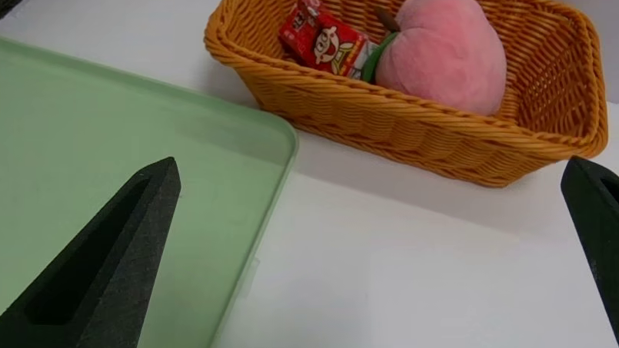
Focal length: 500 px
please estimate depth for the red snack packet @ (x=317, y=41)
Maybe 42.6 cm.
depth of the spot at pixel (x=514, y=147)
Somewhere near 32.8 cm.
How far does the red snack packet @ (x=317, y=41) sit from the spot at pixel (x=514, y=147)?
It comes to 18.7 cm.
How far does the spot at pixel (x=71, y=117) lie from the point of view of this shot?
The depth is 40.7 cm.
